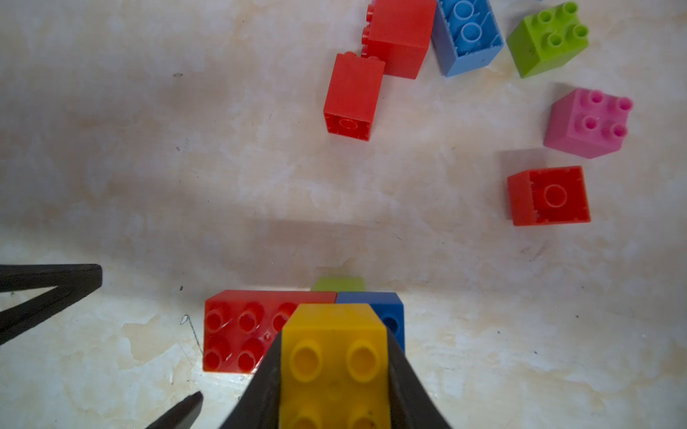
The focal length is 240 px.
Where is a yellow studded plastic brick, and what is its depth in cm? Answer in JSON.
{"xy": [335, 358], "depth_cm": 7.1}
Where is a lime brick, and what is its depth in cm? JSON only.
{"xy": [547, 39], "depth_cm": 15.4}
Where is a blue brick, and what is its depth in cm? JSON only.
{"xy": [463, 55], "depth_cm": 15.7}
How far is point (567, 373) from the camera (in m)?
0.154
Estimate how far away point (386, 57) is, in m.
0.167
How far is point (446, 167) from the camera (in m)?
0.174
